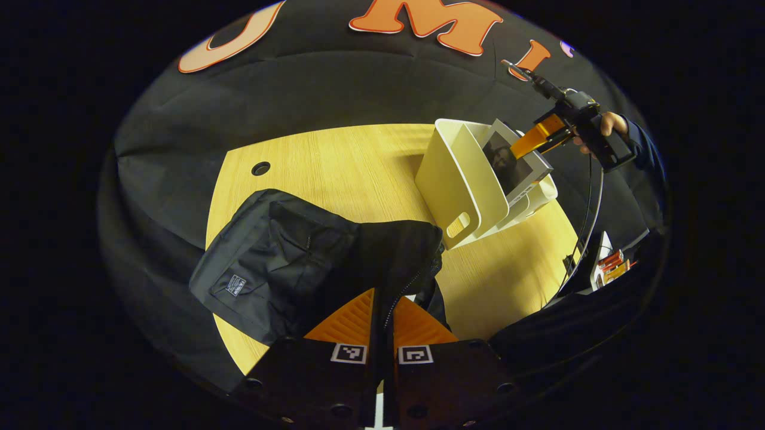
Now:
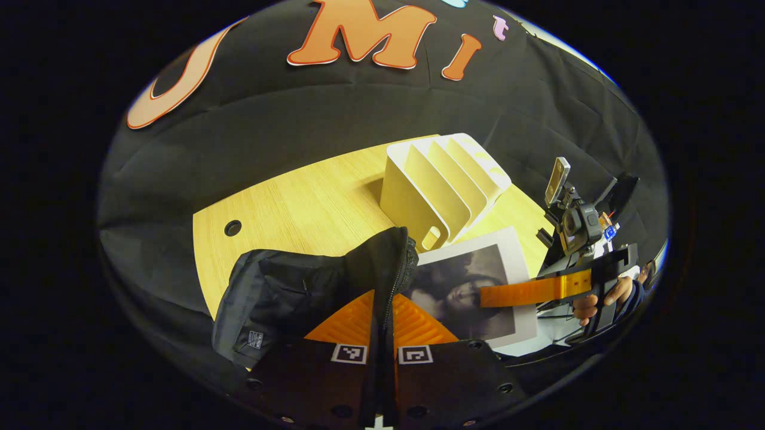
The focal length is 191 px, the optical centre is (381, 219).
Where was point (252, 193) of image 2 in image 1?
[290, 142]
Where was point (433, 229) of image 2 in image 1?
[462, 216]
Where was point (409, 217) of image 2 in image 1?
[442, 195]
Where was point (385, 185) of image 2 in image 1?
[425, 157]
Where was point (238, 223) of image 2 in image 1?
[267, 165]
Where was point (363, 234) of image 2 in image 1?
[389, 202]
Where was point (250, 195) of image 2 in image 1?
[288, 142]
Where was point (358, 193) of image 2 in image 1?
[396, 162]
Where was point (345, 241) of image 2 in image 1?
[367, 204]
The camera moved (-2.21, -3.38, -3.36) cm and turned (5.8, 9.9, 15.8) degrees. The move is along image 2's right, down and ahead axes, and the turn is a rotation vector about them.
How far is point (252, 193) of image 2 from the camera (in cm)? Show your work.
In image 1: (290, 142)
Lens distortion: too large to triangulate
Estimated depth ~ 51.5 cm
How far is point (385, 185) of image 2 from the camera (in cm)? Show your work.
In image 1: (425, 157)
Lens distortion: too large to triangulate
Estimated depth ~ 46.8 cm
